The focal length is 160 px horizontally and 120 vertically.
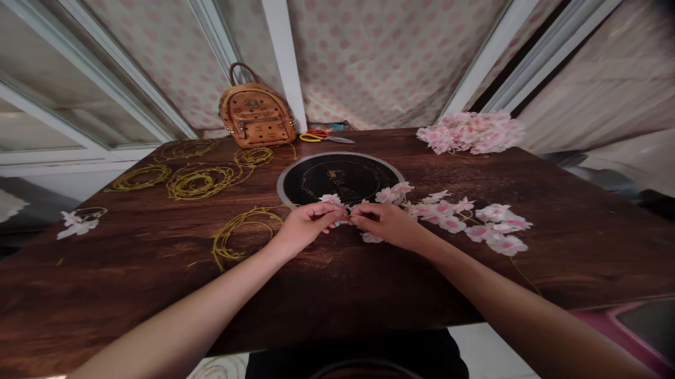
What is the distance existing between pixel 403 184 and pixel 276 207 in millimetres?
280

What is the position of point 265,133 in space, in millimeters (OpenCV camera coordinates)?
(-194, -216, 498)

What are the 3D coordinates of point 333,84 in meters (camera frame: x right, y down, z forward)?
(0.013, -0.484, 0.582)

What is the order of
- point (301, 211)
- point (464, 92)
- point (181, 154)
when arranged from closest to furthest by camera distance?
point (301, 211)
point (181, 154)
point (464, 92)

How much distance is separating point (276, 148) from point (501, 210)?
59.3cm

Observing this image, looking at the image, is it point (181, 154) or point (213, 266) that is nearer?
point (213, 266)

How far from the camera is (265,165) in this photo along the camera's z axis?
0.471 meters

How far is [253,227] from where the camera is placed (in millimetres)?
317

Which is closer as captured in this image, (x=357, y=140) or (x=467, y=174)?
(x=467, y=174)

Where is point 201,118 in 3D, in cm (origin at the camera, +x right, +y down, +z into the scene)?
(-49.7, -35.4, 63.5)

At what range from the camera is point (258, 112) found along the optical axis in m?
0.476

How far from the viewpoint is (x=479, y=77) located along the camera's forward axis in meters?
0.551

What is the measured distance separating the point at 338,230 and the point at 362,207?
0.283 feet

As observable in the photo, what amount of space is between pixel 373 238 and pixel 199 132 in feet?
2.940

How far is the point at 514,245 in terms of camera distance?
9.35 inches

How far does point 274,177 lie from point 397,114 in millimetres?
639

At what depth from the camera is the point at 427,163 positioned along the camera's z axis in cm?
46.7

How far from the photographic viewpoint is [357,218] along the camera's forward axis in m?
0.261

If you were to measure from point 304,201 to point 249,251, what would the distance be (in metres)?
0.157

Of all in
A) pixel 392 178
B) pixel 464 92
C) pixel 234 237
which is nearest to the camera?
pixel 234 237

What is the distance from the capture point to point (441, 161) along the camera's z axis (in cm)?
47.6

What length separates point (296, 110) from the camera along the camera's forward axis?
557 millimetres

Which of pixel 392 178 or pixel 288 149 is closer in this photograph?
pixel 392 178
